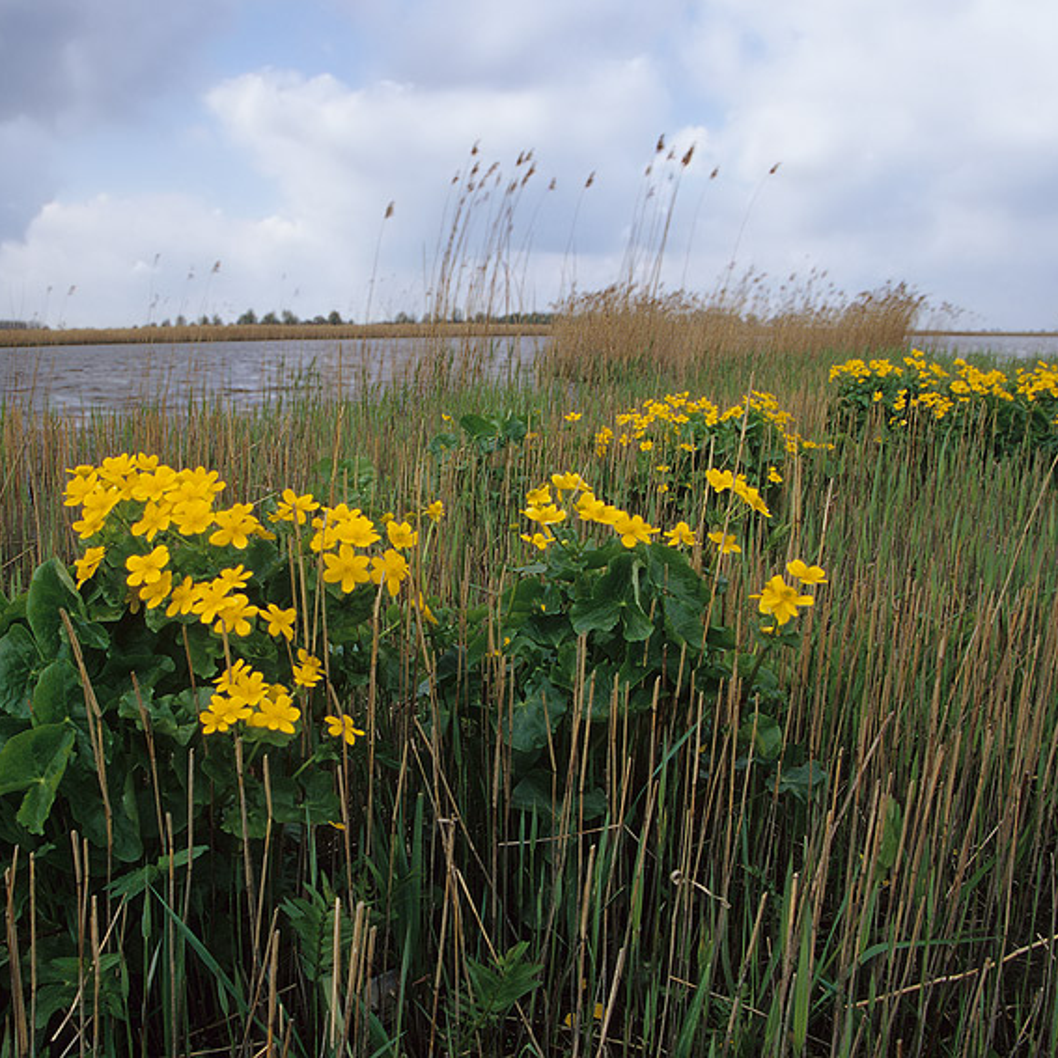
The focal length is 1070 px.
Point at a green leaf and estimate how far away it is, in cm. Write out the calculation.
Pixel: (32, 771)
Opposite edges: (15, 818), (53, 724)
Apparent span = √((53 − 15)² + (818 − 724)²) = 101 px
Physical span ≈ 10.0 cm
Distance from the camera = focal length × physical span / apparent span = 1070 × 10.0 / 101 = 105.9 cm
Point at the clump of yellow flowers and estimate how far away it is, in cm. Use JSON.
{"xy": [1042, 400], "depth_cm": 343.4}
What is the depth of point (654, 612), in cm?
125.8
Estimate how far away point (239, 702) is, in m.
1.043
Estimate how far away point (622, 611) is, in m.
1.242
